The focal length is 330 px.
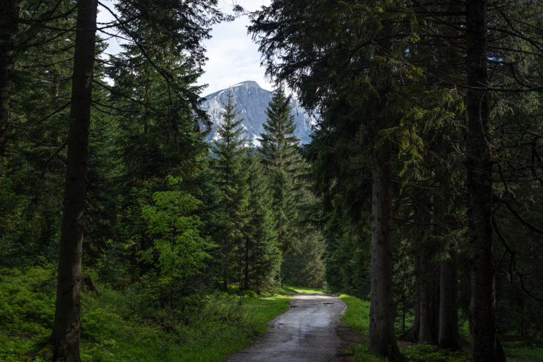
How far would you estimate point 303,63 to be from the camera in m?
9.48

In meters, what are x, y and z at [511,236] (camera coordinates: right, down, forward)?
(7.89, 1.81, 10.76)

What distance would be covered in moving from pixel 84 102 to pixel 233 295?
11654mm

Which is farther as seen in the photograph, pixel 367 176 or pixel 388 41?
pixel 367 176

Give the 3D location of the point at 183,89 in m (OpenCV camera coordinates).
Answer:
(-2.17, -2.25, 8.09)

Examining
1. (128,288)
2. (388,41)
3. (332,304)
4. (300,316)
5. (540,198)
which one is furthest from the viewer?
(332,304)

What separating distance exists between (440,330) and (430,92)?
8790mm

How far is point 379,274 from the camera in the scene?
31.4ft

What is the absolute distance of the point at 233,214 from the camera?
29297 mm

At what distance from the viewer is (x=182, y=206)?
10898 mm

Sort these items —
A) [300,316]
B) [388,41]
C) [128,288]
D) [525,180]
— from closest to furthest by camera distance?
[525,180]
[388,41]
[128,288]
[300,316]

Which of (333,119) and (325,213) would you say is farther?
(325,213)

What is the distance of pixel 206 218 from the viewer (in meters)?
18.0

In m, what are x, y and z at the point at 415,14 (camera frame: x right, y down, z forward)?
(3.03, -3.50, 6.88)

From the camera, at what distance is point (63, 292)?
6.08 meters

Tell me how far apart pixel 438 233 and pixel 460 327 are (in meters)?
14.0

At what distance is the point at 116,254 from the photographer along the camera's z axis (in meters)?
13.7

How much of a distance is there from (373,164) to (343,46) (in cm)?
354

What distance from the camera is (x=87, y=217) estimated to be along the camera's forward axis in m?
13.0

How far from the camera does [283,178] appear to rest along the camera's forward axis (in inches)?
1652

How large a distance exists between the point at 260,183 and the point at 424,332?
2174 centimetres

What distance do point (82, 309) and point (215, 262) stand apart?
10258 millimetres

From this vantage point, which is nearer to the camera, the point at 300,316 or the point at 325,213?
the point at 325,213
